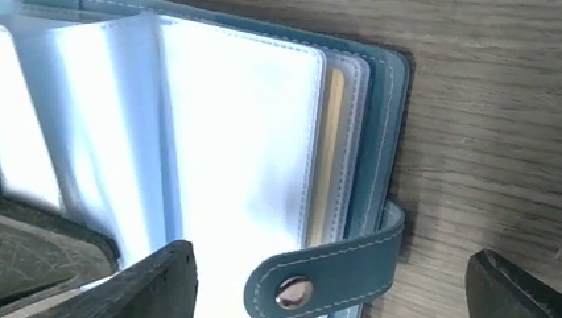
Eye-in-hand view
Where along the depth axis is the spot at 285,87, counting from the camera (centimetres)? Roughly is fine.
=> 15
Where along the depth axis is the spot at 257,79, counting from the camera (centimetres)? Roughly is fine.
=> 15
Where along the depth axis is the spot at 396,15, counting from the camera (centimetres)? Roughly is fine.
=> 15
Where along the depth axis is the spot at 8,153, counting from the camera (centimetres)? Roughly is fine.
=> 18
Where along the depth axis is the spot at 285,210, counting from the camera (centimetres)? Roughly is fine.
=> 16
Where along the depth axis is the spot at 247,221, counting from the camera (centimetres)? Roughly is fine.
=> 17
